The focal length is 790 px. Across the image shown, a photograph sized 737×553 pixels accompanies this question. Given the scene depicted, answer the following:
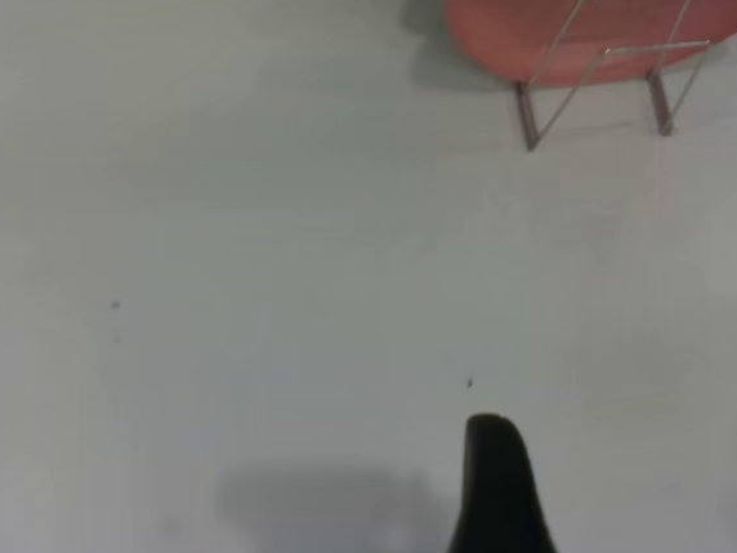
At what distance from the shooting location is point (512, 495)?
0.100 metres

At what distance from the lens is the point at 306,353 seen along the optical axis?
1.540ft

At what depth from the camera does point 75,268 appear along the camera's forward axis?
484 millimetres

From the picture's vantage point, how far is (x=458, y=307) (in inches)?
18.77

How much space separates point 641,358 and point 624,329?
20 mm

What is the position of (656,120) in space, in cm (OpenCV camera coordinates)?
(18.2, -9.9, 50.7)

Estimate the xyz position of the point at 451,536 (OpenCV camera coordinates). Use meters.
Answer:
(0.045, 0.143, 0.431)

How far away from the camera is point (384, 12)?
20.83 inches

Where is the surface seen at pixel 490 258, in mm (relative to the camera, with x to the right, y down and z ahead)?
(75, -11, 485)

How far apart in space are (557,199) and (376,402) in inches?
6.67

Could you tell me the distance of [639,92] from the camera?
0.512m

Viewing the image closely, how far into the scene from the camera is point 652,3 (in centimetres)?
44.6

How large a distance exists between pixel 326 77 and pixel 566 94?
155 millimetres

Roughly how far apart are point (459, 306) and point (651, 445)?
0.442 ft

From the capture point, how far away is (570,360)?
0.468m

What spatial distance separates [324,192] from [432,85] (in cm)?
10.1

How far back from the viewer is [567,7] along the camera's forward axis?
1.461 ft

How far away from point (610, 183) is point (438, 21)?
0.155 m
